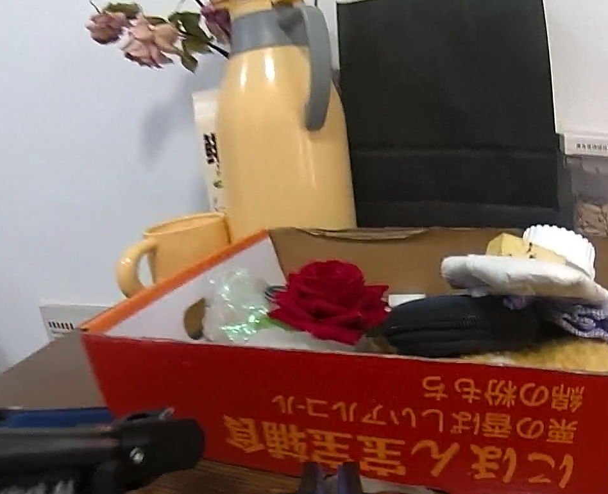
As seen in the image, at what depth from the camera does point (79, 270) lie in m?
1.076

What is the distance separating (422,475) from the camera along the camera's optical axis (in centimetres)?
17.5

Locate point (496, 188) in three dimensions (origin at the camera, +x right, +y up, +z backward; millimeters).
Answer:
(214, 74, -510)

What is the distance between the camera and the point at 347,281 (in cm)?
23.4

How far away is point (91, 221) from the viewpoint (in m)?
1.010

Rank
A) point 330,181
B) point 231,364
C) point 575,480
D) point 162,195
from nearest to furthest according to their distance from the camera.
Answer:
point 575,480, point 231,364, point 330,181, point 162,195

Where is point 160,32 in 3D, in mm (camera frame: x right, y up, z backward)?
(-177, 278, -540)

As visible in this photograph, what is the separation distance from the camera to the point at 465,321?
7.28 inches

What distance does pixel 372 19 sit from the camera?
1.778ft

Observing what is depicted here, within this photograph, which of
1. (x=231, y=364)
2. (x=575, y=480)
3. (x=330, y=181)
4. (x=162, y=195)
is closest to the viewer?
(x=575, y=480)

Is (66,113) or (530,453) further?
(66,113)

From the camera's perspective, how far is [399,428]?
17.2 cm

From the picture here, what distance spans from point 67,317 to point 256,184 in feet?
2.989

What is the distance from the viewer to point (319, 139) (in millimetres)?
468

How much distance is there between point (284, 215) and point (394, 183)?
0.529 feet

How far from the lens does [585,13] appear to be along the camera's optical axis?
500 mm

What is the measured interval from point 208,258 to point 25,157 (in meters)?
1.006

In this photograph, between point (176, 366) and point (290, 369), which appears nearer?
point (290, 369)

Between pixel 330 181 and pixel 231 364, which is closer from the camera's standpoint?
pixel 231 364

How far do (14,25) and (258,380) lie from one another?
4.183ft

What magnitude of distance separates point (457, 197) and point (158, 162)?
1.891 ft

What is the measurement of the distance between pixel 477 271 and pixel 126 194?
2.905ft

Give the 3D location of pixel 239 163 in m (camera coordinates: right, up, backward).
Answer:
(-0.066, 0.088, -0.487)
